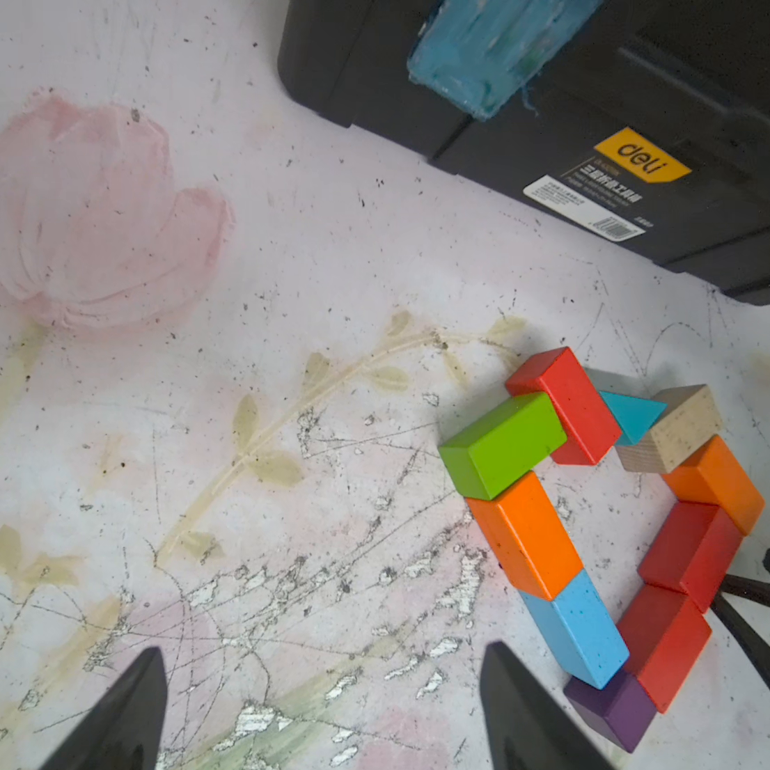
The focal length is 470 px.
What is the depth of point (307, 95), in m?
0.248
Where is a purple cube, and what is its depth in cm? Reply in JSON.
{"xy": [615, 709], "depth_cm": 25.5}
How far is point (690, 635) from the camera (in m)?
0.279
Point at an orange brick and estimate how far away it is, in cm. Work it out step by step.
Pixel: (517, 520)
Edge pixels: (503, 492), (558, 593)
Span in the image = √((558 - 503)² + (593 - 492)²) = 115 px
Real span ≈ 6.0 cm
Distance = focal length × real span / span in the image = 470 × 6.0 / 115 = 24.5 cm
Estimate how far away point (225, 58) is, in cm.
24.7
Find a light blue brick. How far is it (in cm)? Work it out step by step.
Pixel: (578, 628)
Edge pixels: (559, 593), (606, 682)
Span in the image = √((606 - 559)² + (682 - 593)²) = 101 px
Real span ≈ 5.5 cm
Distance = focal length × real span / span in the image = 470 × 5.5 / 101 = 25.6 cm
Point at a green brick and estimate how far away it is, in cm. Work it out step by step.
Pixel: (517, 433)
Edge pixels: (452, 481), (555, 411)
Span in the image = √((555 - 452)² + (481 - 411)²) = 125 px
Real span ≈ 6.7 cm
Distance = focal length × real span / span in the image = 470 × 6.7 / 125 = 25.2 cm
